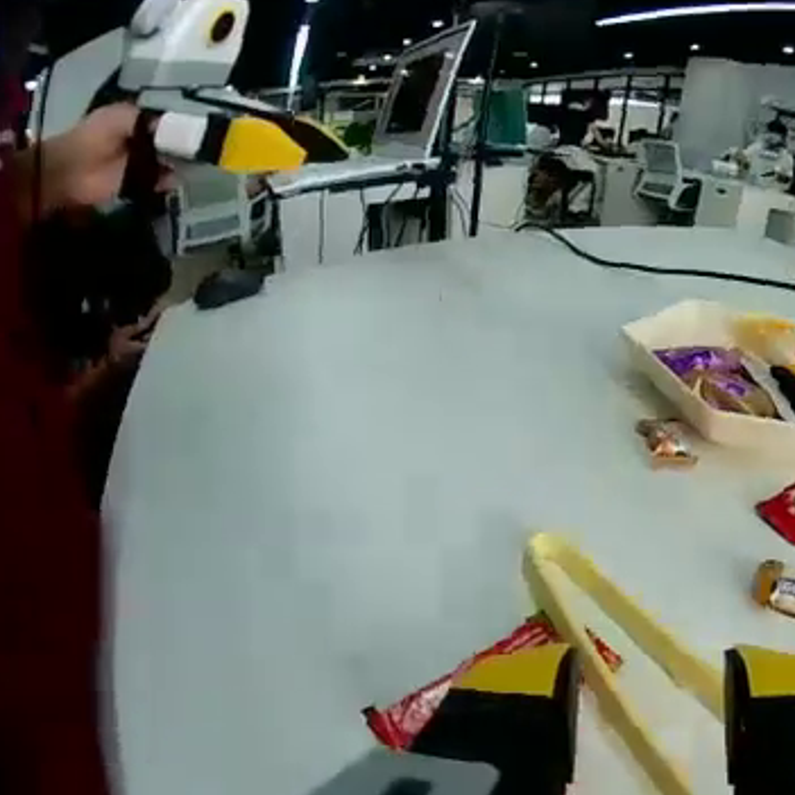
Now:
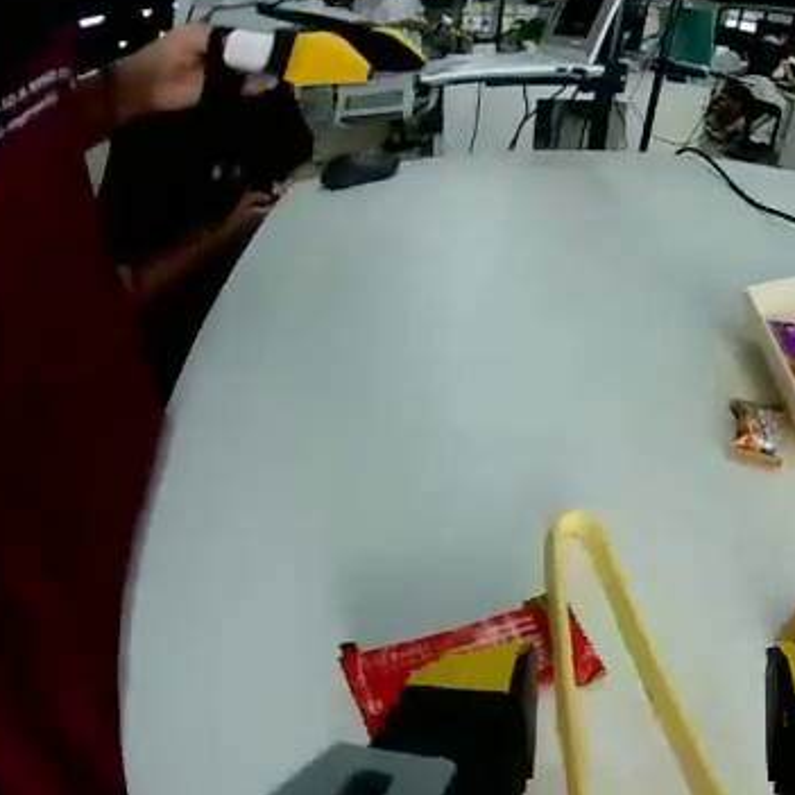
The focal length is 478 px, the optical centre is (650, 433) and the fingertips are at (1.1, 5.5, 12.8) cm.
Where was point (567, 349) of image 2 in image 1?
[476, 411]
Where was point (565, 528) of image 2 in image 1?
[538, 553]
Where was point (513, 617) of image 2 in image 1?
[522, 633]
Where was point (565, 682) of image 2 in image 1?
[601, 673]
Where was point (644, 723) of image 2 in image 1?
[674, 693]
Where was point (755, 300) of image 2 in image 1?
[632, 335]
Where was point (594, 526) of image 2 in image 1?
[565, 546]
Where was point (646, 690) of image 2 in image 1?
[661, 665]
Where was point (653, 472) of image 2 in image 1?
[590, 492]
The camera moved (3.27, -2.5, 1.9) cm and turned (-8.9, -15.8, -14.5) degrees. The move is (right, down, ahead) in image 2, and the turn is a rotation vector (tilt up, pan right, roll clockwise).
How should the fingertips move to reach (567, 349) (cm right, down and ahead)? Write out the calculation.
In image 1: (476, 411)
Lens distortion: too large to triangulate
Depth by eye ≈ 26.9 cm
Right of the camera = (x − centre x) × depth ÷ focal length = (567 − 650) × 26.9 ÷ 478 = -4.7 cm
Down from the camera = (y − centre y) × depth ÷ focal length = (349 − 433) × 26.9 ÷ 478 = -4.7 cm
Offset = (right, down, depth) − fingertips = (-4.7, -4.7, 26.9) − (1.1, 5.5, 12.8) = (-5.8, -10.2, 14.1) cm
Between the fingers? no
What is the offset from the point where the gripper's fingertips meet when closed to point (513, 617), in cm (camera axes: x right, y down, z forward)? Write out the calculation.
In image 1: (522, 633)
Lens distortion: large, but it mostly cancels out here
Without the rotation = (522, 633) rotated by (8.9, 15.8, 14.5) degrees = (626, 526)
Shift in x = 626 − 513 = 113 px
Pixels from centre = 626 − 650 = -24 px
Depth = (focal length × move right − pixels from centre × move ahead) ÷ shift = (478 × 3.27 − (-24) × 1.9) ÷ 113 = (1563.06 − (-45.6)) ÷ 113 = 1608.66 ÷ 113 = 14.2 cm
Right of the camera ≈ -4.4 cm
Down from the camera ≈ 5.9 cm
Offset = (right, down, depth) − fingertips = (-4.4, 5.9, 14.2) − (1.1, 5.5, 12.8) = (-5.5, 0.4, 1.4) cm
Between the fingers? no
